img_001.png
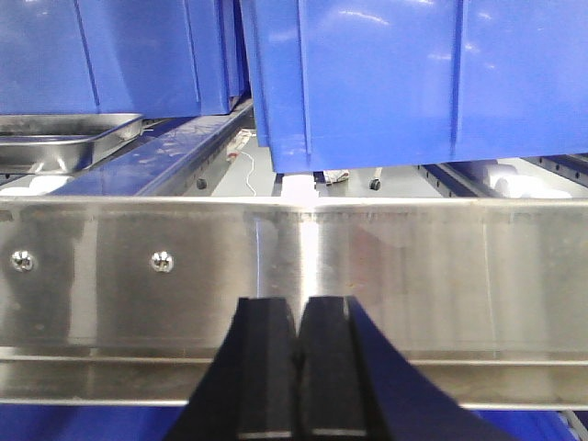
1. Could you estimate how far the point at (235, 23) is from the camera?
57.9 cm
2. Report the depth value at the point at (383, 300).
20.6 cm
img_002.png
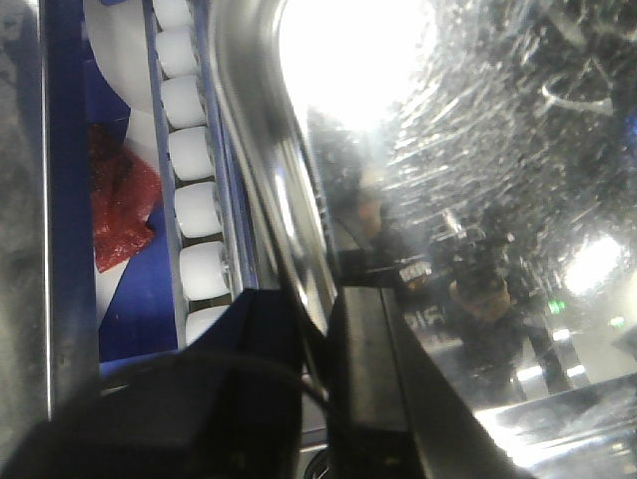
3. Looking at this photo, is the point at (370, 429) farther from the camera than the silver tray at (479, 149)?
Nope
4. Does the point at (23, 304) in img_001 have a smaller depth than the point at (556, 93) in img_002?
Nope
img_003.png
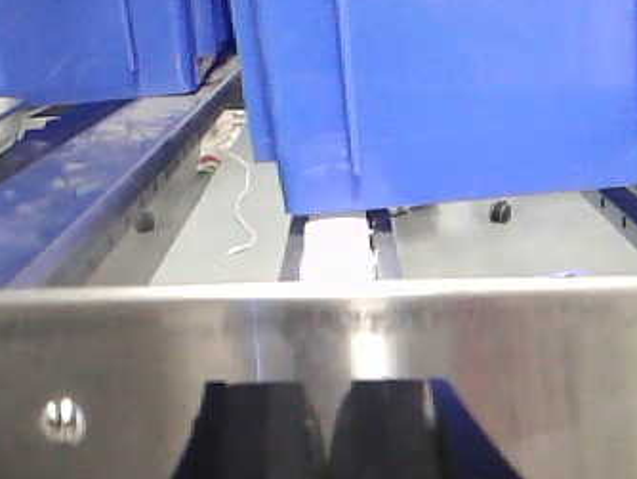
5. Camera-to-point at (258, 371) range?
20.9 cm
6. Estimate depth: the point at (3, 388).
20.7 cm
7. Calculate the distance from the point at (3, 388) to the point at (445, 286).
9.8 cm
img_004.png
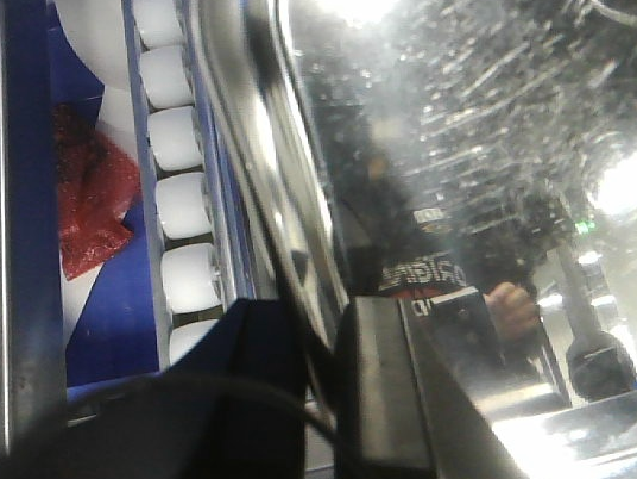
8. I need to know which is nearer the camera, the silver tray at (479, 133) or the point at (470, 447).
The point at (470, 447)
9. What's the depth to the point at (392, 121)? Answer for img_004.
15.1 cm
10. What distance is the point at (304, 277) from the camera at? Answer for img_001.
20.6 cm
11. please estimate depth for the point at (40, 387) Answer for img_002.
20.2 cm
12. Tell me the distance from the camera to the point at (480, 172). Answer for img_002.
13.4 cm
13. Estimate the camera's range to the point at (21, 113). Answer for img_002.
22.8 cm
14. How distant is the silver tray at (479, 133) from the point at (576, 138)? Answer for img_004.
2.6 cm
